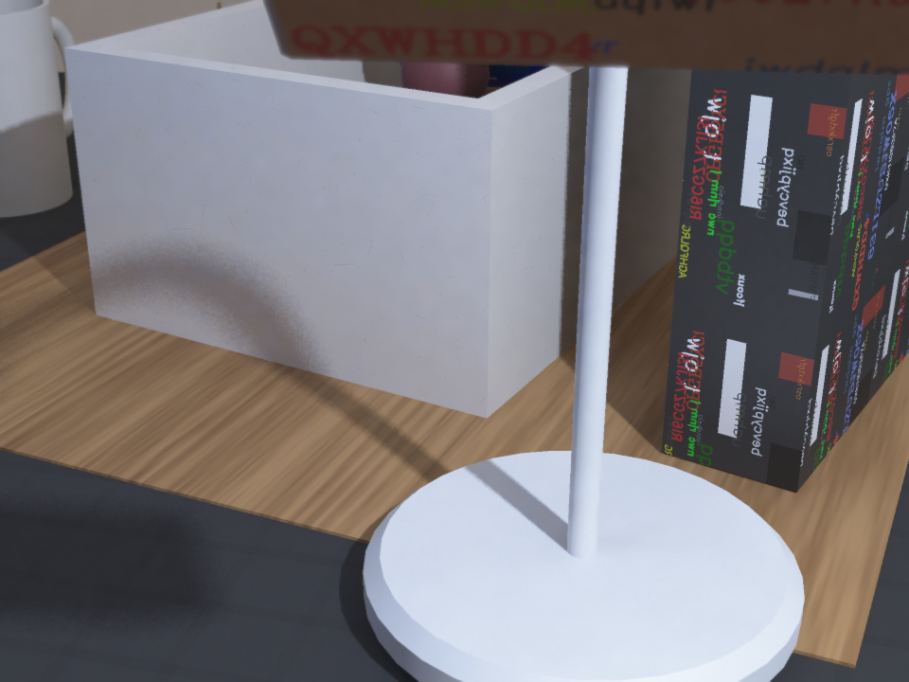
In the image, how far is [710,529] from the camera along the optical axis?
0.400 meters

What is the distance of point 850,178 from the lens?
419 mm

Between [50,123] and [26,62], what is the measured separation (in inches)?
1.48

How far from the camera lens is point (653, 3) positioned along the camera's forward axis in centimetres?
15.0

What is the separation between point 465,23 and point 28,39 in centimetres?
59.2

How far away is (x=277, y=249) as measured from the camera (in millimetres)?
525

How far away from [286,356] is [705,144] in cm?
20.4

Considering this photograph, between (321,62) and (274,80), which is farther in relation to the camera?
(321,62)

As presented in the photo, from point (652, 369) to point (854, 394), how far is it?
3.36 inches

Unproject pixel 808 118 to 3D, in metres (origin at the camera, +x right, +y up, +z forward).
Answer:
(0.109, 0.068, 0.405)

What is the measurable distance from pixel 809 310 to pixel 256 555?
19.5cm

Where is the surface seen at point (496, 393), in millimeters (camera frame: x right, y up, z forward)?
(16, -20, 506)

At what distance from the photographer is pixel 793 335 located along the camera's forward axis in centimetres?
43.3

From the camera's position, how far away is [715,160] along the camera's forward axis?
42.7 cm

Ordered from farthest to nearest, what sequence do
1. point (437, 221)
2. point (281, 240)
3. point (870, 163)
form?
point (281, 240) → point (437, 221) → point (870, 163)

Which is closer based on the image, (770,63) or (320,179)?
(770,63)

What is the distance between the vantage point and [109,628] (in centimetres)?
38.5

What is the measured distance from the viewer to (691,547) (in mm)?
391

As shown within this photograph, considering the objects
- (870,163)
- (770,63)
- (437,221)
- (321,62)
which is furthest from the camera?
(321,62)

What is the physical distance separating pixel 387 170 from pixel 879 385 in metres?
0.214

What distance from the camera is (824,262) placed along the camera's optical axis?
0.418 m

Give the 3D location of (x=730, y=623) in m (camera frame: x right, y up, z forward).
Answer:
(0.075, -0.077, 0.357)
